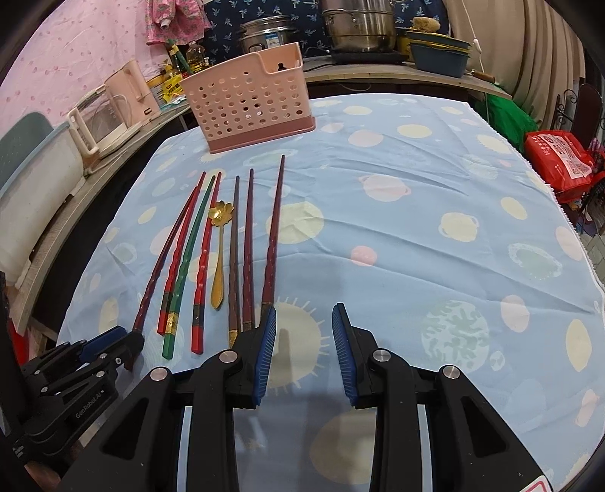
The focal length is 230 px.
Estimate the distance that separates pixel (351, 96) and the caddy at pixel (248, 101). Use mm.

approximately 253 millimeters

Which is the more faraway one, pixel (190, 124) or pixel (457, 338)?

pixel (190, 124)

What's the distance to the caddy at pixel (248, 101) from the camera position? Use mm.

approximately 285 millimeters

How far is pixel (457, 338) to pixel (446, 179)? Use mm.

approximately 166 millimeters

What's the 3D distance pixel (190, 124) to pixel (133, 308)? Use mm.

approximately 773 millimeters

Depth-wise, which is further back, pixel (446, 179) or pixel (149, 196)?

pixel (149, 196)

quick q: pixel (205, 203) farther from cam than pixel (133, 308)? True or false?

true

